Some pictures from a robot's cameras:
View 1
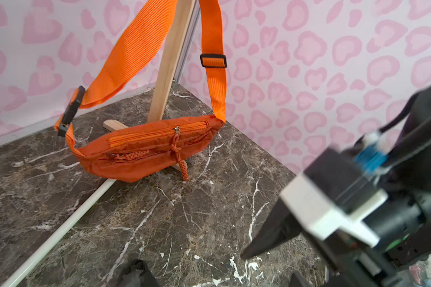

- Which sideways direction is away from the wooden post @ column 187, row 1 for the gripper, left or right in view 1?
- Right
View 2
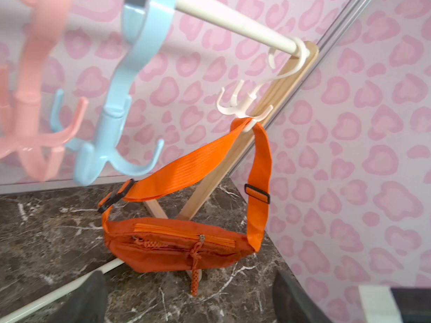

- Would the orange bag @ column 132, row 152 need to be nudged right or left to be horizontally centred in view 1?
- Right
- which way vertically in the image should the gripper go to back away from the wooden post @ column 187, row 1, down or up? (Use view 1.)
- Down
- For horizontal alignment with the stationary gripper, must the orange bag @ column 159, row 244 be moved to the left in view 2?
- No
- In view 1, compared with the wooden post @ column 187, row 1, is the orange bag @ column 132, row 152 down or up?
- Down
